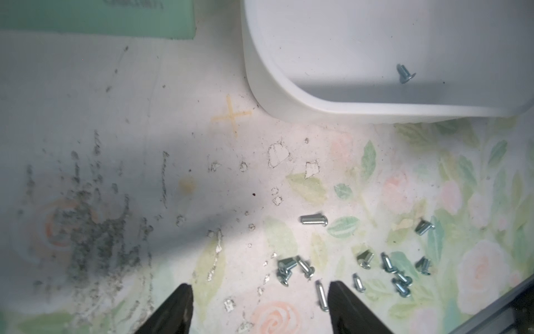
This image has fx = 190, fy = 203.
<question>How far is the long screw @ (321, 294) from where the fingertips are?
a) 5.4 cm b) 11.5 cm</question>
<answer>b</answer>
